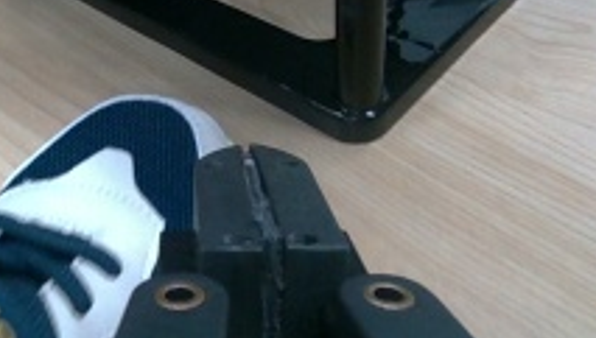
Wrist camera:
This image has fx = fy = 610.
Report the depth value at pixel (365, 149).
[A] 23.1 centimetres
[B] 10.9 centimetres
[A]
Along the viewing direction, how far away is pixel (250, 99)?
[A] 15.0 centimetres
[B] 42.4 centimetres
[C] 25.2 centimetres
[C]
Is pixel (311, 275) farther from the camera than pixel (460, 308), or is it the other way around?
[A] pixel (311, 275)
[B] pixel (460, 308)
[B]
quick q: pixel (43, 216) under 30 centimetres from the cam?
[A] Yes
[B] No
[A]
